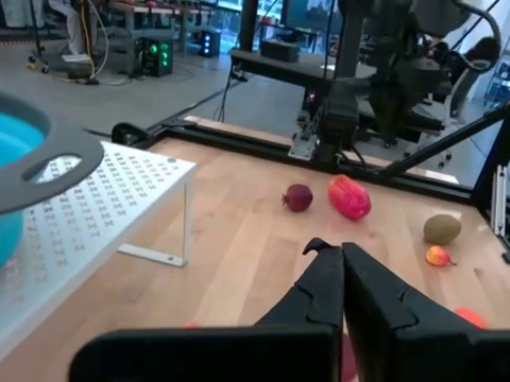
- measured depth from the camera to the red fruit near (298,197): 58.7 cm
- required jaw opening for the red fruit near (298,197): 4.6 cm
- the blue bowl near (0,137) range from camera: 22.6 cm
